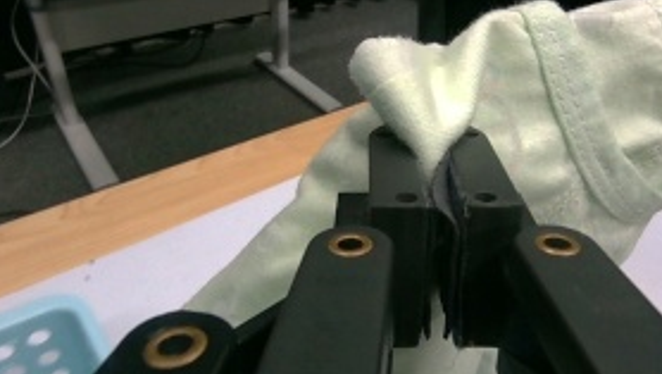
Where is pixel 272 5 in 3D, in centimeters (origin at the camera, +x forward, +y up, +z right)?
(190.7, 65.9, -20.7)

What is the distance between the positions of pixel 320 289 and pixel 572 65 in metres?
0.078

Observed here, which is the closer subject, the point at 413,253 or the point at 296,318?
the point at 296,318

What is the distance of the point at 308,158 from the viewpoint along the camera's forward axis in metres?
0.540

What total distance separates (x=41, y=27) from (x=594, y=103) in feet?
5.599

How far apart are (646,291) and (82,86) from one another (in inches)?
77.55

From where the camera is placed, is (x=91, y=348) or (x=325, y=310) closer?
(x=325, y=310)

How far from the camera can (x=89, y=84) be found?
1.960 metres

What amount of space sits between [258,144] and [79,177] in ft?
3.920

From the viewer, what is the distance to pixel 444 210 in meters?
0.090

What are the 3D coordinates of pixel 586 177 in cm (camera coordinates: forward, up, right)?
(11.1, 0.2, 5.8)

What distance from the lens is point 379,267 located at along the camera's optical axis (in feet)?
0.228

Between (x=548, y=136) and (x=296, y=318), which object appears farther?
(x=548, y=136)

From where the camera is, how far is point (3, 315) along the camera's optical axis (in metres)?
0.259

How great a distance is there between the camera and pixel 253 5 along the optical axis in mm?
1886

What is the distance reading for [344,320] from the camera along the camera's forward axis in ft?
0.200

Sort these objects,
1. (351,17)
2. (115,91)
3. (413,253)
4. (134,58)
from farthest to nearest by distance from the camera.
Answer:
1. (351,17)
2. (134,58)
3. (115,91)
4. (413,253)

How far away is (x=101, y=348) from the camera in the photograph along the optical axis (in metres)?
0.250

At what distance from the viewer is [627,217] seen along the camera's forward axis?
0.120 m

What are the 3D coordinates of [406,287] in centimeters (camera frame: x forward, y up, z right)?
(8.5, -1.7, 1.3)

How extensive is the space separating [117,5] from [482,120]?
1.746m

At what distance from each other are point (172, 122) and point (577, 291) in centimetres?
181.2

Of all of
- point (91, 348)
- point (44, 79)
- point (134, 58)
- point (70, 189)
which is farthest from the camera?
point (134, 58)
